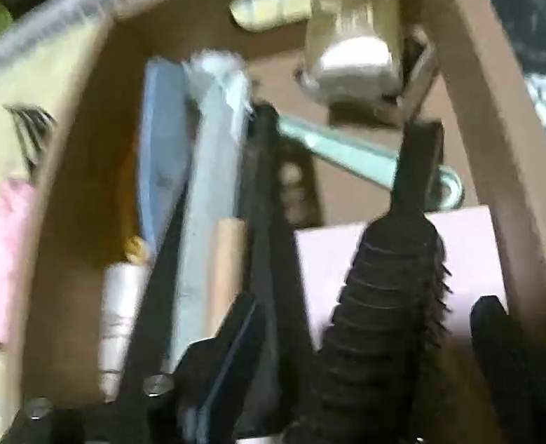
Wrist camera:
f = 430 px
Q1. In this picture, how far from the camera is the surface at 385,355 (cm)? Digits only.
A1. 12.0

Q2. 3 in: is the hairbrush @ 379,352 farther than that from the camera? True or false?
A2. True

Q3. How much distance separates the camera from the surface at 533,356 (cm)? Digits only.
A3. 7.6

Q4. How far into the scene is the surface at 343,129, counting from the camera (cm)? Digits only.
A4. 25.4

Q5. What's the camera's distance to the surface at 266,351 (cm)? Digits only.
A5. 15.9

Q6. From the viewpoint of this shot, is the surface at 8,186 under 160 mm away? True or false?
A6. False

